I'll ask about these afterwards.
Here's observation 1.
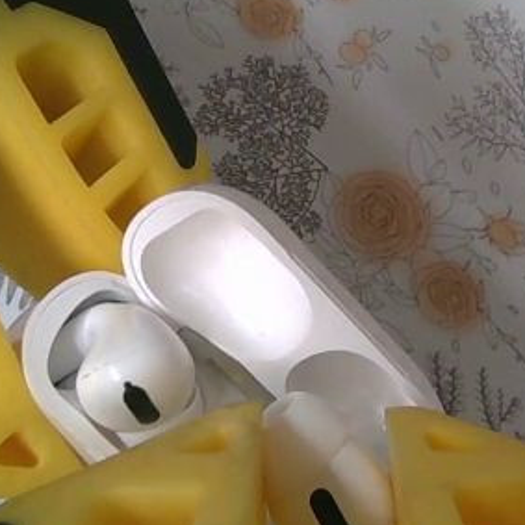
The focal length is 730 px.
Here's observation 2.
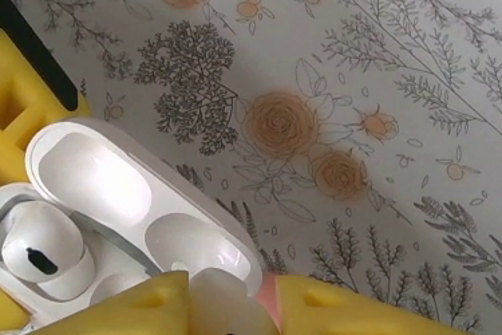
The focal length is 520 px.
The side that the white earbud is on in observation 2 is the left.
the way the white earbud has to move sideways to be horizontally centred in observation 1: right.
